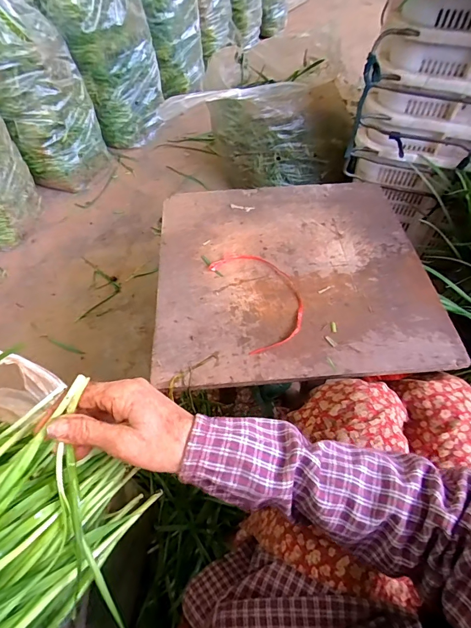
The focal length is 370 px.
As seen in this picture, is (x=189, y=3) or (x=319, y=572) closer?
(x=319, y=572)

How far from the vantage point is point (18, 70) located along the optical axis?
3.291 feet

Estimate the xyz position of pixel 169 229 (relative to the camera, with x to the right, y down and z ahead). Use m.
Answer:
(-0.122, -0.155, 0.672)

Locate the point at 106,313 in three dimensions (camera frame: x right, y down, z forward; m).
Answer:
(-0.351, -0.001, 0.997)

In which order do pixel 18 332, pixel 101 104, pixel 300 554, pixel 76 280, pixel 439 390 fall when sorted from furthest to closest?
pixel 101 104
pixel 76 280
pixel 18 332
pixel 439 390
pixel 300 554

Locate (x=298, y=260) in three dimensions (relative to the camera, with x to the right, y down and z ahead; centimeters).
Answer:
(10.6, -8.9, 61.4)

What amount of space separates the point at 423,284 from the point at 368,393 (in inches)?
9.82

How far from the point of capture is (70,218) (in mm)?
1219

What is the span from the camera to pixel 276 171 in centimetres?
111.4

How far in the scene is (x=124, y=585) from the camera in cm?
55.3

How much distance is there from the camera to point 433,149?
0.82 meters

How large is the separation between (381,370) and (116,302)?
752 millimetres

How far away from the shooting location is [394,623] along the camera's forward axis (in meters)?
0.35

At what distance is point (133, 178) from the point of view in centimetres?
136.7

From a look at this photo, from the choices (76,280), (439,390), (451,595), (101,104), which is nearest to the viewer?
(451,595)

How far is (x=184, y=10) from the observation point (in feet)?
4.59

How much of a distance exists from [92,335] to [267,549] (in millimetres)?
719

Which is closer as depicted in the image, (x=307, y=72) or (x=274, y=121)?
(x=274, y=121)

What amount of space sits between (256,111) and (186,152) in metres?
0.55

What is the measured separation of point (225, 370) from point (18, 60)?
1.07 meters

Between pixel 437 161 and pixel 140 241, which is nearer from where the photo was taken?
pixel 437 161

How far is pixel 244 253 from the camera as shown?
0.63 meters

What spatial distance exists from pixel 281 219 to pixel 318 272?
0.14 metres
